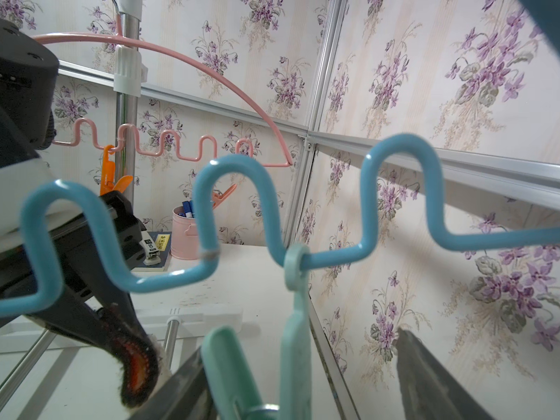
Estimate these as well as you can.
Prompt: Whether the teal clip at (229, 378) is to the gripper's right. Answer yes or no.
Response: no

